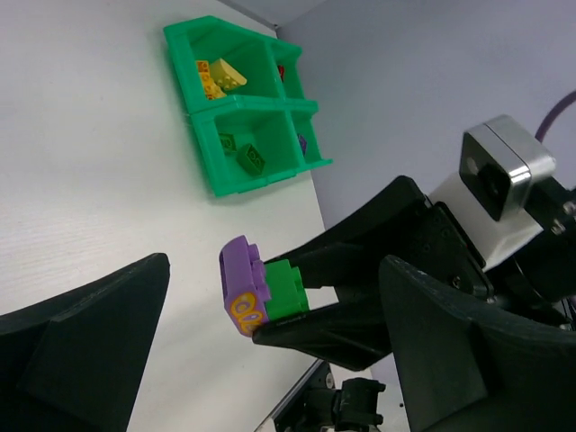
The way the green tray near column 265, row 112 must go, vertically in the frame, to land at the green brick near column 289, row 301 is down.
Vertical direction of the green tray near column 265, row 112 from the purple lego near column 243, row 272 in the frame: up
toward the purple lego near column 243, row 272, the camera-relative depth direction for the green tray near column 265, row 112: closer
the depth move for the green tray near column 265, row 112 to reach the green brick near column 289, row 301, relative to the camera, is closer
